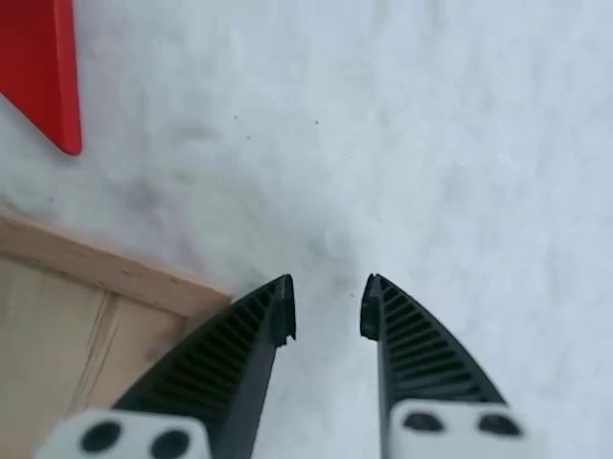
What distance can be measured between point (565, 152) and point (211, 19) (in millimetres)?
109

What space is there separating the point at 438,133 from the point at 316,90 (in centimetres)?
3.7

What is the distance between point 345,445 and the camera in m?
0.139

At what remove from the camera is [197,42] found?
11.8cm

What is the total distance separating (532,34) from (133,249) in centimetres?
13.0

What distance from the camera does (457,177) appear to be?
0.128 metres

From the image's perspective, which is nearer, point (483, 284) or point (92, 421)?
point (92, 421)

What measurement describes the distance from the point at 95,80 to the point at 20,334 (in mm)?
77

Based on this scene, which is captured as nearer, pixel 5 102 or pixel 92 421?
pixel 92 421

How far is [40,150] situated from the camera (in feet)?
0.395

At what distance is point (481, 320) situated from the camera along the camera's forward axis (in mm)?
135

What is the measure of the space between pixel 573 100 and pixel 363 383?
106 mm

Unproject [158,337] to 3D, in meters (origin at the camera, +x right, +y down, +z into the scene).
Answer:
(-0.048, 0.032, 0.130)

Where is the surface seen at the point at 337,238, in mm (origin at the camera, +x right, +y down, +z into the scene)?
(6, 3, 128)

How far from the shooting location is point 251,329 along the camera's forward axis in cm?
10.2

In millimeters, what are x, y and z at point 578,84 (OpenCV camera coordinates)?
(76, -42, 126)

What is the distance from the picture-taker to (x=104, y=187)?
123mm

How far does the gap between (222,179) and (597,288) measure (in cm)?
12.0

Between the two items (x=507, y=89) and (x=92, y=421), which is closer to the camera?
(x=92, y=421)

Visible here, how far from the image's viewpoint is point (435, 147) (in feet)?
0.415

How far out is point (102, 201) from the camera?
12.3cm
